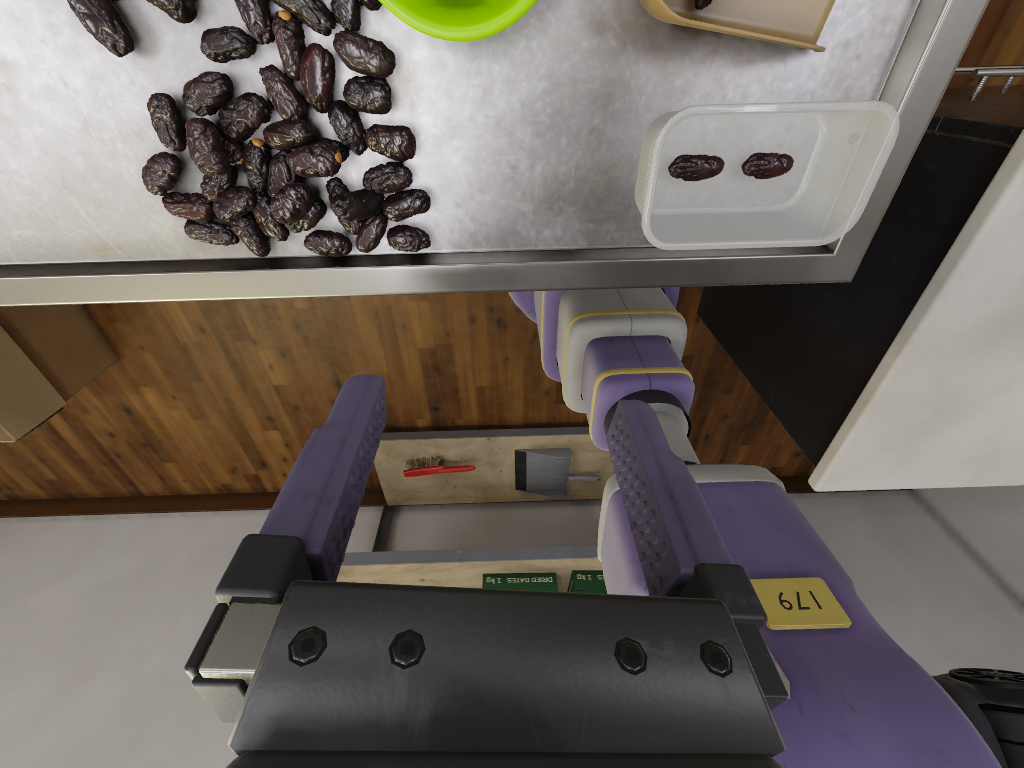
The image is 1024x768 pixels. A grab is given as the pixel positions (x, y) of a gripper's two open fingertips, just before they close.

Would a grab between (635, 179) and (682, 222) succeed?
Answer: No

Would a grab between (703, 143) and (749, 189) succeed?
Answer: No

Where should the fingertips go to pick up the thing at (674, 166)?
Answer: [[685, 191], [697, 137]]

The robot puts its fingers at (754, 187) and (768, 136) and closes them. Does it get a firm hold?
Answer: Yes

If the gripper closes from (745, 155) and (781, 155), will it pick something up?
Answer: No

